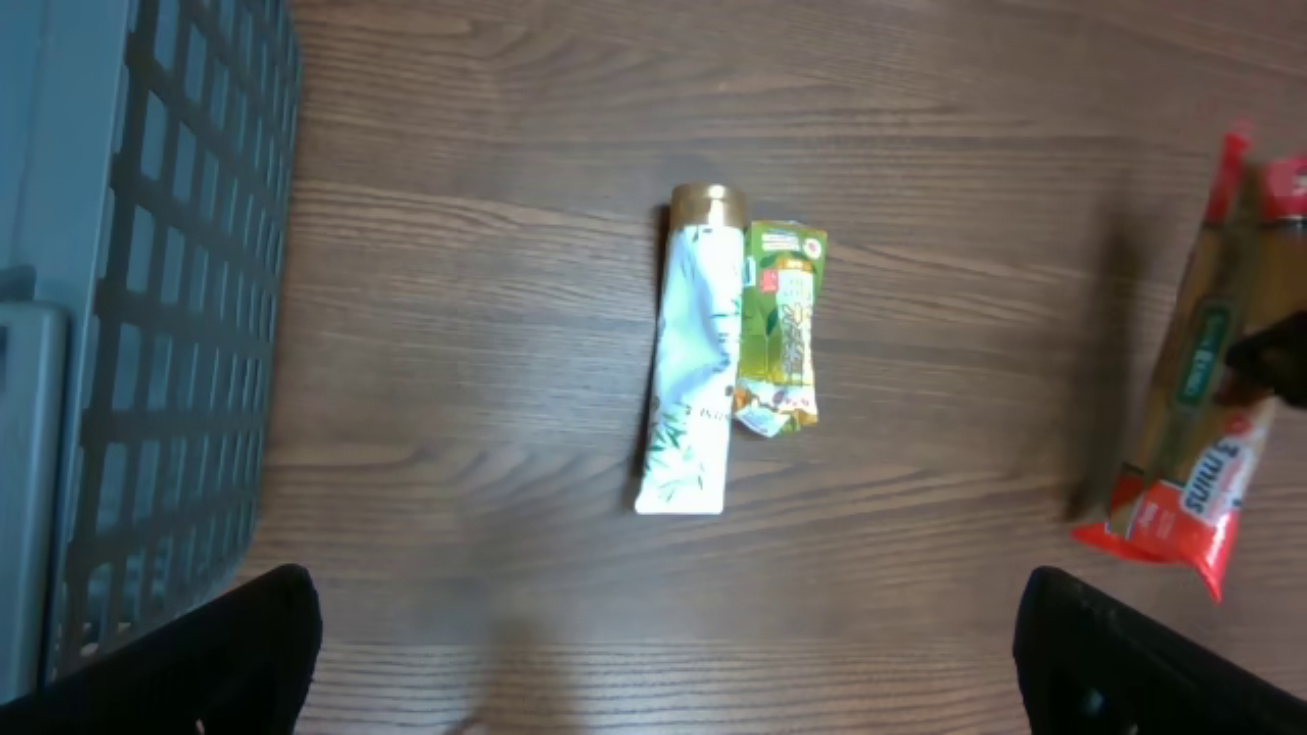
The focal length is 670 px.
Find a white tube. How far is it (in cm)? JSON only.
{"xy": [697, 360], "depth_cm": 42.0}
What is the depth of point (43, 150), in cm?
15.9
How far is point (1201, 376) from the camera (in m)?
0.429
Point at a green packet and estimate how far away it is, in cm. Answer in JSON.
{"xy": [787, 246], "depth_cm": 43.2}
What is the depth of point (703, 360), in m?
0.417
